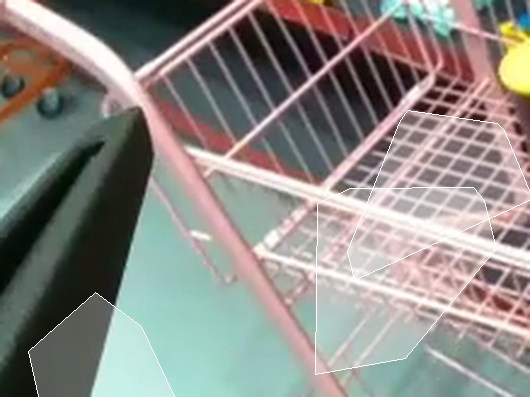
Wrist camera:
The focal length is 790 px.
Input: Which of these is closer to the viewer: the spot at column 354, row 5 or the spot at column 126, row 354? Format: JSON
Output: {"value": "spot at column 354, row 5"}
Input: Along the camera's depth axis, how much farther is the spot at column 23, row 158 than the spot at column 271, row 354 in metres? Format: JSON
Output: {"value_m": 0.63}
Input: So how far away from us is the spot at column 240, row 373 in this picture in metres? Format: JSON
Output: {"value_m": 1.36}
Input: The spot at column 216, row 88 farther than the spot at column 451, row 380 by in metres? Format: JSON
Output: {"value_m": 0.66}
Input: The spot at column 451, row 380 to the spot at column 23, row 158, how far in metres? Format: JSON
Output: {"value_m": 1.21}
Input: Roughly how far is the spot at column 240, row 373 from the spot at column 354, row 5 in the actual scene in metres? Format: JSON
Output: {"value_m": 0.63}
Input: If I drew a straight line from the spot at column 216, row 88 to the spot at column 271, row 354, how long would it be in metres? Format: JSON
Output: {"value_m": 0.74}
